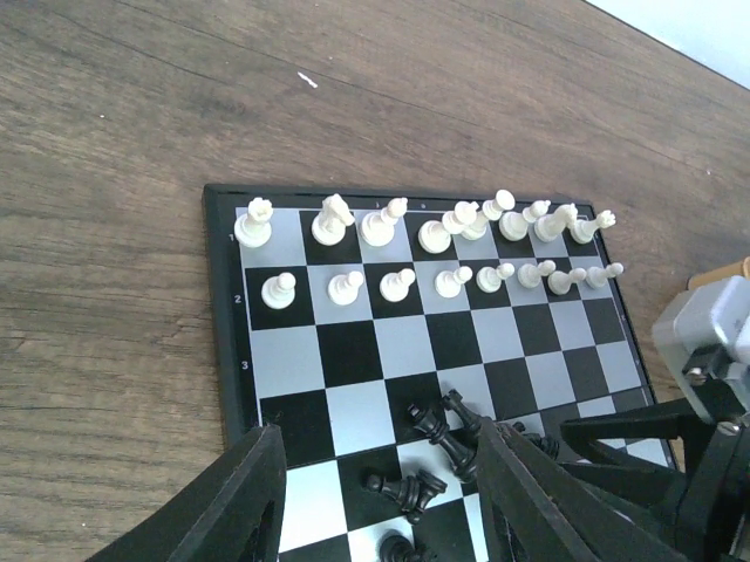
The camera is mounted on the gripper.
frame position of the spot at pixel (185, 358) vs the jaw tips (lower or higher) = higher
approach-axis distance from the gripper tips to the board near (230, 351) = 0.105 meters
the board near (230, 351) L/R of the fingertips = left
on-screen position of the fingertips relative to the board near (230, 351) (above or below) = below
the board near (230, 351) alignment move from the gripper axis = 0.069 meters left / 0.044 meters down
